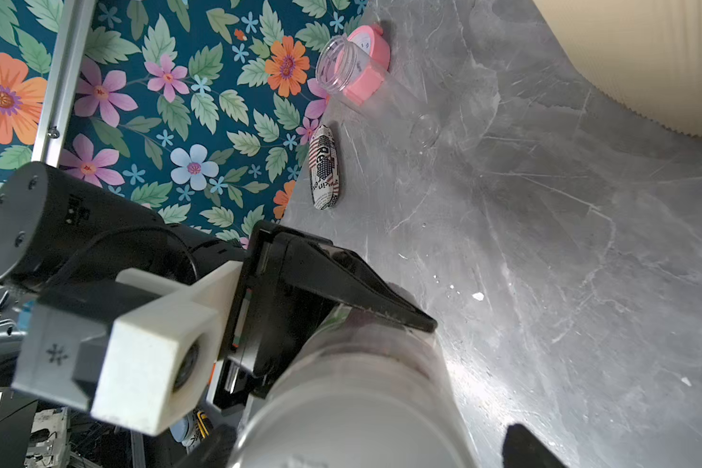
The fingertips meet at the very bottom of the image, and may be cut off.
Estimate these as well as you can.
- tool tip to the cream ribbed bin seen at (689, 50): 25cm
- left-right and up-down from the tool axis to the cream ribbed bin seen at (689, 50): 17cm right, 11cm up
